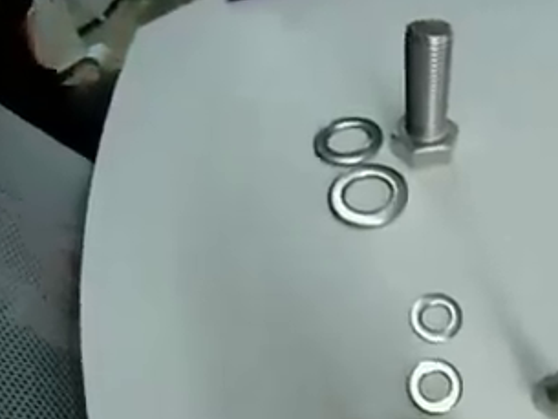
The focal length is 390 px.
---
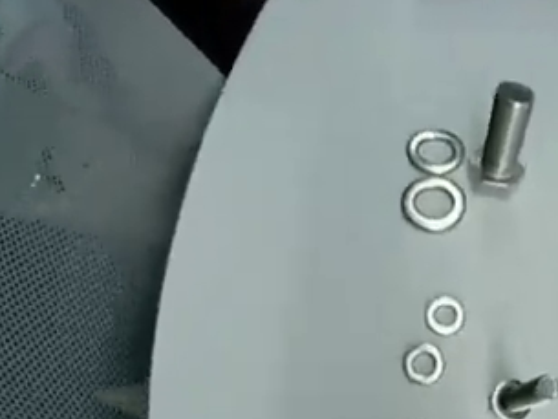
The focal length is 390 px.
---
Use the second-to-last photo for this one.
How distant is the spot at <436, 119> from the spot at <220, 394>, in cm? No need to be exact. about 15 centimeters
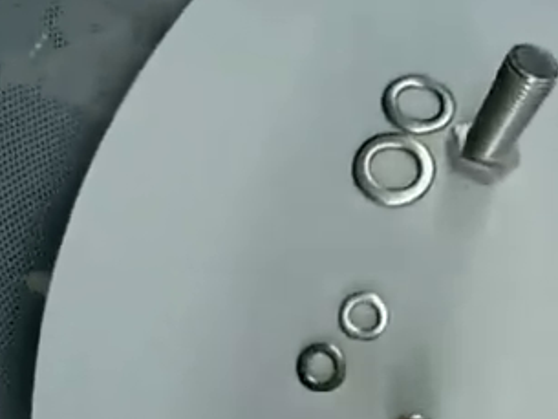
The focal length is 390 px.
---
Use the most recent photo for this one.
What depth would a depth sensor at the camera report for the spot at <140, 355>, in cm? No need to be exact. about 16 centimeters
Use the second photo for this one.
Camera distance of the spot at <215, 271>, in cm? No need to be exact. about 23 centimeters
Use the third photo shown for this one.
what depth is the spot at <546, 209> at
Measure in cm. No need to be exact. about 15 centimeters
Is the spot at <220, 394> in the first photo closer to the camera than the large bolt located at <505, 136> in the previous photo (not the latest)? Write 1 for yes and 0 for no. 1
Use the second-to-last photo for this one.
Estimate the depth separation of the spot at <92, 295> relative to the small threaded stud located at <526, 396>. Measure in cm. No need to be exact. about 13 centimeters
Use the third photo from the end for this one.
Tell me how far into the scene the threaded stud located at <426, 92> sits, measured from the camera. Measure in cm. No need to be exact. about 15 centimeters
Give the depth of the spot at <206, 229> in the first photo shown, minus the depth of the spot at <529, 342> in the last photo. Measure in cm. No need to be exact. 7 centimeters
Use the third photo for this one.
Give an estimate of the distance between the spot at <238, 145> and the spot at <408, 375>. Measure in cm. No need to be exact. about 13 centimeters
